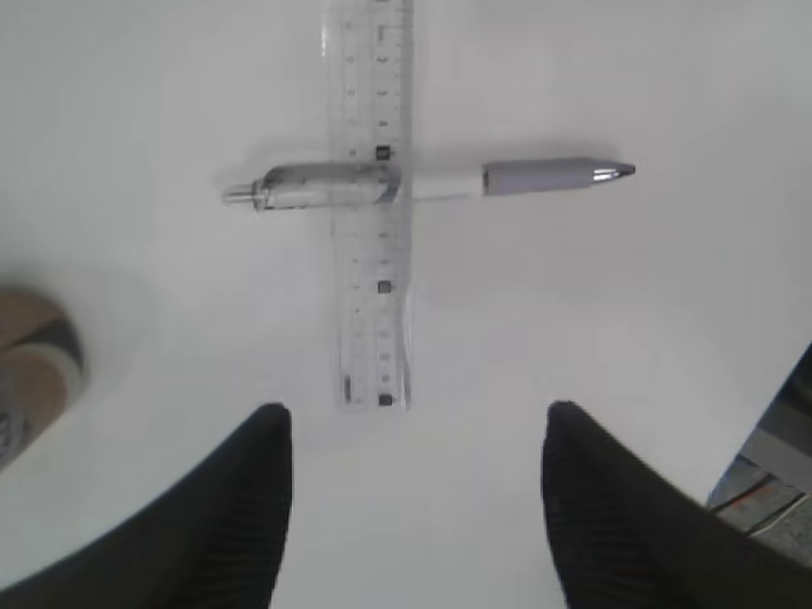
> The ruler seen at (368, 32) sits on which side of the fingers, left or right?
Left
> Checking: how far is the ruler seen at (368, 32) from my camera right now? In cm, please.
~21.5 centimeters
> What is the vertical displacement of the ruler seen at (368, 32) from the gripper axis in the gripper's own frame? In cm, please.
Up by 7.6 centimeters
